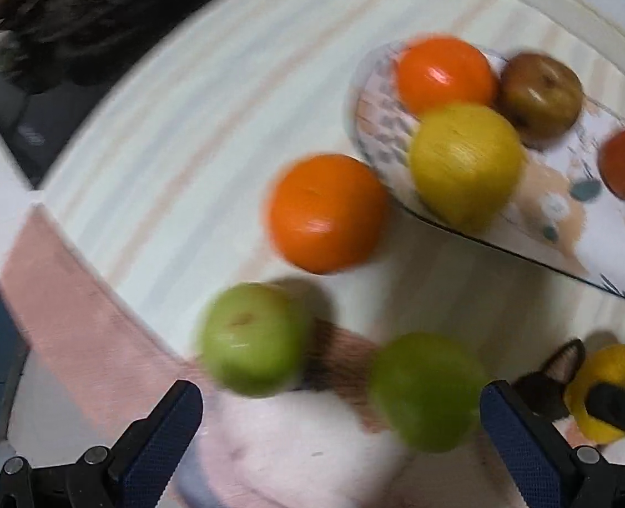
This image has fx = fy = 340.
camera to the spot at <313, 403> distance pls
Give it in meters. 0.174 meters
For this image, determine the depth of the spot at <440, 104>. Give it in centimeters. 16.9 centimeters
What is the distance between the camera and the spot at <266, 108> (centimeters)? 22.9 centimeters
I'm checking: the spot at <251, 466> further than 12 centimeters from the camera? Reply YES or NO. YES
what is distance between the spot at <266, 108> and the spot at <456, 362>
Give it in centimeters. 20.4 centimeters
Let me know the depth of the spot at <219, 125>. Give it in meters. 0.229 meters
